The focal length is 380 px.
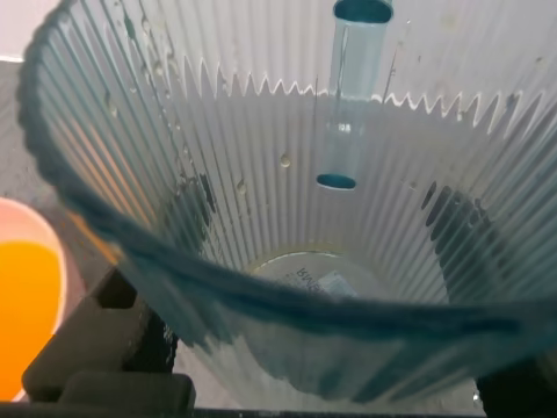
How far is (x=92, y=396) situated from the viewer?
61 mm

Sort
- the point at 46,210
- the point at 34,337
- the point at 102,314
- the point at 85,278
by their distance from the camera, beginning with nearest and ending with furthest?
the point at 102,314, the point at 34,337, the point at 85,278, the point at 46,210

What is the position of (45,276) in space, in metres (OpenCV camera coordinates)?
(-0.153, 0.045, 0.248)

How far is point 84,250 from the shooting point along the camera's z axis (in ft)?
0.943

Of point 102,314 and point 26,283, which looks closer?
point 102,314

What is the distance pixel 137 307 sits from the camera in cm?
8.1

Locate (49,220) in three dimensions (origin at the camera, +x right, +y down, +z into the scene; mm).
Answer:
(-183, 9, 302)

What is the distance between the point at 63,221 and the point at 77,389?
276 mm

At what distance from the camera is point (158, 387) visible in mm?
63

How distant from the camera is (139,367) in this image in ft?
0.239

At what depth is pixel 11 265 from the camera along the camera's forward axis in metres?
0.251

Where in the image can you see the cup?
(301, 267)

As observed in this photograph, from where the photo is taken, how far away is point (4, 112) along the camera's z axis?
0.362m

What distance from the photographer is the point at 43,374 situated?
0.067 meters

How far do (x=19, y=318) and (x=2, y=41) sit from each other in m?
0.288

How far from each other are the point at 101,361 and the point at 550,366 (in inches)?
3.23
